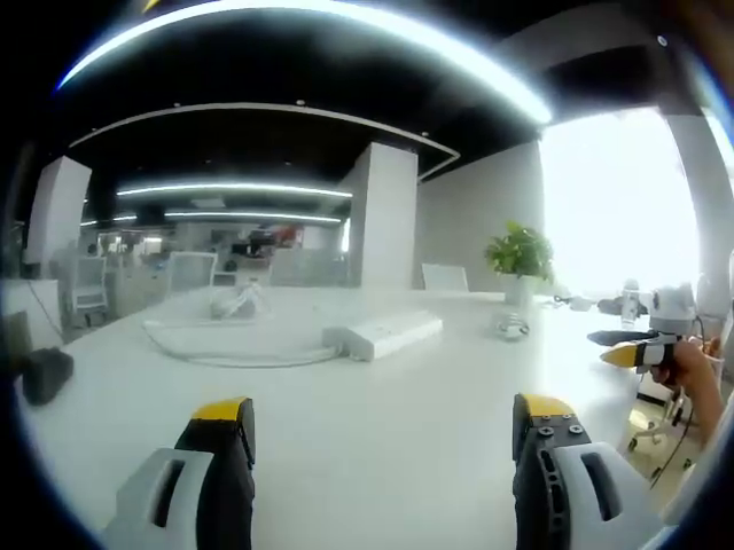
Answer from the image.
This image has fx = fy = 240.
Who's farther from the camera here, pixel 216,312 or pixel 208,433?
Pixel 216,312

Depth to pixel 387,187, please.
3.16 m

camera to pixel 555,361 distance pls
0.27 m

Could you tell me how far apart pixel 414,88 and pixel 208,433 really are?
2.69 m

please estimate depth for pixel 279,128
2.61 m

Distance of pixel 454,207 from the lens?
2.69 m

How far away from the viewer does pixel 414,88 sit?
1.79 m

